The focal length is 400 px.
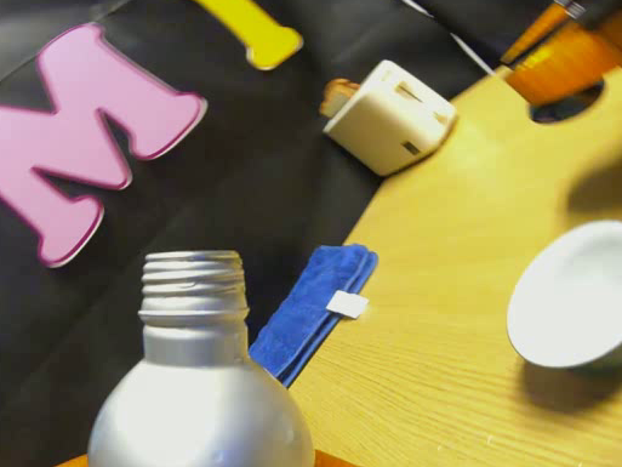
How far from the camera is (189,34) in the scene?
0.599 m

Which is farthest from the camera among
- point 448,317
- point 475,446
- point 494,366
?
point 448,317

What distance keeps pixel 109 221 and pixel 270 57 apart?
46.6 cm

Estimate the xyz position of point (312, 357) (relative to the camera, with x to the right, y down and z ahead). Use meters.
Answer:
(0.008, 0.190, 0.507)

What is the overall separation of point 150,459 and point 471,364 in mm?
275

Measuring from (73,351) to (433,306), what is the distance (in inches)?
18.85

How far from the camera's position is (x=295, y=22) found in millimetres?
740

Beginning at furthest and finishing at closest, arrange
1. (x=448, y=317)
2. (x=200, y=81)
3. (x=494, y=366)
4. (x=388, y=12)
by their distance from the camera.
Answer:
1. (x=388, y=12)
2. (x=200, y=81)
3. (x=448, y=317)
4. (x=494, y=366)

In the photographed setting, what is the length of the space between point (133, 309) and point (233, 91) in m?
0.450

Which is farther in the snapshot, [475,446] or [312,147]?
[312,147]

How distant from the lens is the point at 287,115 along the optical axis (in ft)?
2.272

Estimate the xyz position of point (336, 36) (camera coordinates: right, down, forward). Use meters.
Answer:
(0.088, -0.496, 0.772)

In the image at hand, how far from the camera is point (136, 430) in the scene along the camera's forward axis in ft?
0.224

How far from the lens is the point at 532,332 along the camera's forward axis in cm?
15.3

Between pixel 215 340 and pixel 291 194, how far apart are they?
610mm

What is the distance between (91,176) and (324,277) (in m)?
0.407

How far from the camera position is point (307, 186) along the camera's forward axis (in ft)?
2.308

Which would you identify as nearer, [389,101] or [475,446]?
[475,446]

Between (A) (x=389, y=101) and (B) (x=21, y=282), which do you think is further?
(A) (x=389, y=101)

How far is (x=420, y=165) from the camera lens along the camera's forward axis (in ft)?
2.330

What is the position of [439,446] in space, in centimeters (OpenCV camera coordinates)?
(10.3, 16.2, 22.6)

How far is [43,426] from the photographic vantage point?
40.5 centimetres

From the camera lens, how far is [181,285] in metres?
0.082
